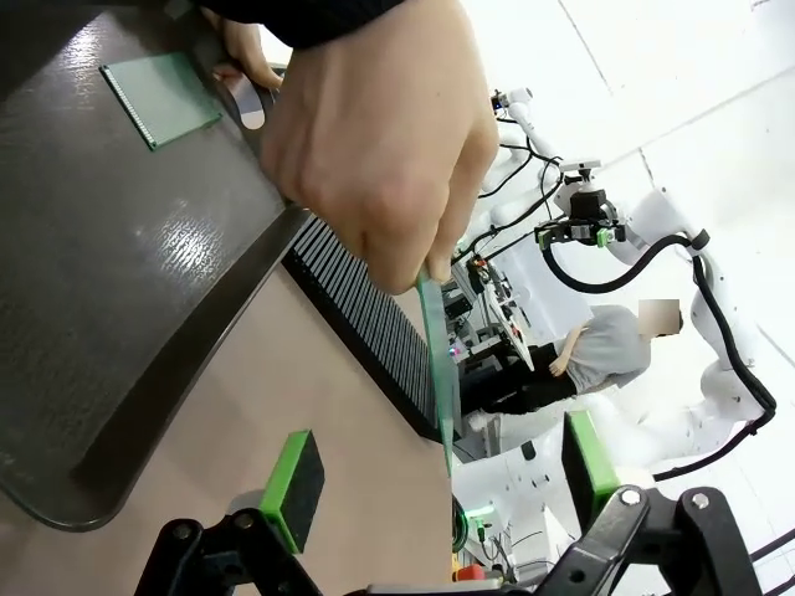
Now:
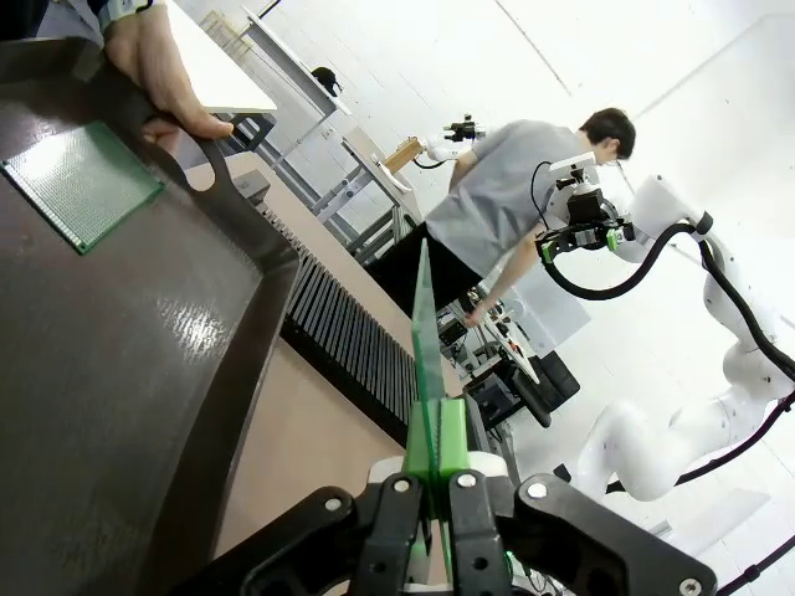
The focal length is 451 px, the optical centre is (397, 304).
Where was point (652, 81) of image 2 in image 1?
[696, 97]
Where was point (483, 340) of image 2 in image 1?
[487, 321]
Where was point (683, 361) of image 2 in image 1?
[678, 377]
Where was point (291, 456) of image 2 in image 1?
[278, 370]
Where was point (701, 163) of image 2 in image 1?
[730, 186]
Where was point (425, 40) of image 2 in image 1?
[477, 19]
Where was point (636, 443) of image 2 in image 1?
[601, 433]
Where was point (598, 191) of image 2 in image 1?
[600, 192]
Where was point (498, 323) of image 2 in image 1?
[503, 305]
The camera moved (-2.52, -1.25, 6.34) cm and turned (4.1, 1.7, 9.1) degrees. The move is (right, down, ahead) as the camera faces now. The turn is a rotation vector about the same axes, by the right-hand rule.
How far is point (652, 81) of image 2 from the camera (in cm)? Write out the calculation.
Same point in image 1: (696, 97)
Lens distortion: too large to triangulate
Depth by eye ≈ 323.9 cm
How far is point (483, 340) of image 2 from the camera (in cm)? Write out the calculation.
Same point in image 1: (487, 321)
Lens distortion: small
Without the rotation = (487, 321) rotated by (-4.1, -1.7, -9.1) degrees = (478, 340)
Disparity in x = 478 − 483 = -5 px, too small to triangulate
Depth by eye ≈ 255.5 cm
